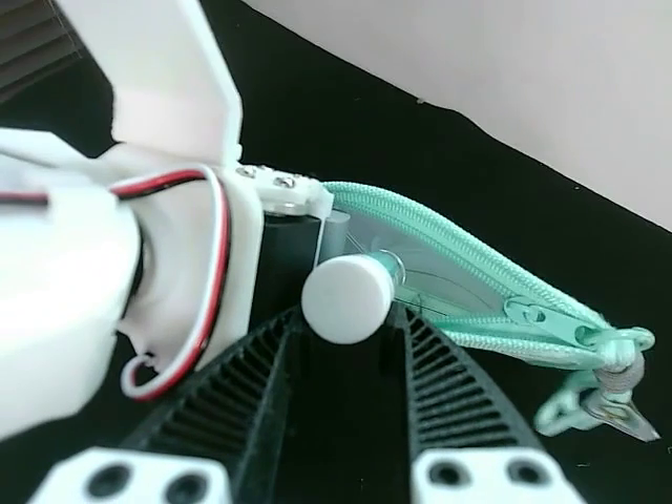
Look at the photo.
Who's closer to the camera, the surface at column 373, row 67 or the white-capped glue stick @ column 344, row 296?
white-capped glue stick @ column 344, row 296
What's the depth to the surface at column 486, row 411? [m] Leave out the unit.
0.093
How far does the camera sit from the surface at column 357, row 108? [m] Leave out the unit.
0.537
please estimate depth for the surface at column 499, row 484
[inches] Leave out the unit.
2.8
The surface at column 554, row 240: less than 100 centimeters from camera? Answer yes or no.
Yes.
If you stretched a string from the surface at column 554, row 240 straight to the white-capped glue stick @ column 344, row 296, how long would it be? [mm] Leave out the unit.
351
